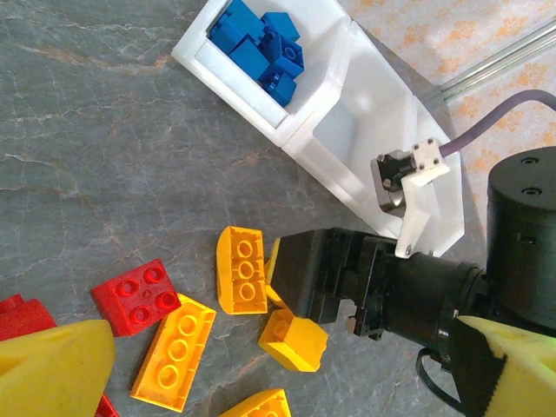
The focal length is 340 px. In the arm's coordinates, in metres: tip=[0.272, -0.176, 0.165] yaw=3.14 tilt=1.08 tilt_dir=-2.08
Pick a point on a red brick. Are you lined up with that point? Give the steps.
Red brick: pixel (139, 295)
Spot straight below the gripper: (105, 351)
Gap right in the picture ≈ 0.002 m
Gap up in the picture ≈ 0.027 m
Picture right, in the arm's axes = (cos(yaw), sin(yaw)) = (cos(3.14), sin(3.14)) = (-1.000, 0.002)
Picture up, in the arm's axes = (-sin(yaw), cos(yaw)) = (-0.002, -1.000)
Move = gap right × picture right + gap up × picture up = 0.002 × (-1.000, 0.002) + 0.027 × (-0.002, -1.000) = (-0.002, -0.027) m
Target = tip + move = (0.272, -0.176) + (-0.002, -0.027) = (0.270, -0.203) m
Length of the move = √((-0.002)² + (-0.027)²) = 0.027 m
Lined up (within 0.02 m)? 0.027 ≥ 0.02, so no
